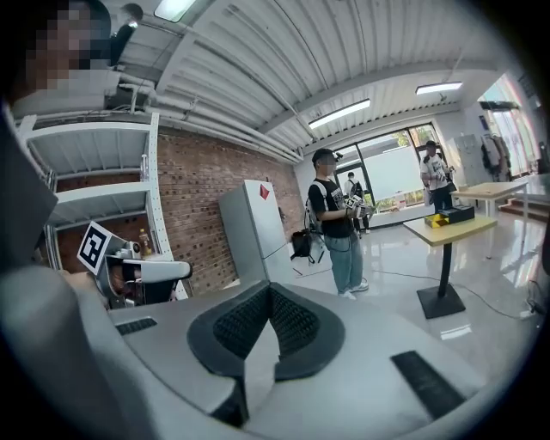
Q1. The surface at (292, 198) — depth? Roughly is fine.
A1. Around 11 ft

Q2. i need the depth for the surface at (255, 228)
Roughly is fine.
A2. Around 4 ft

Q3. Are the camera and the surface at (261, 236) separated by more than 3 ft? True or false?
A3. True

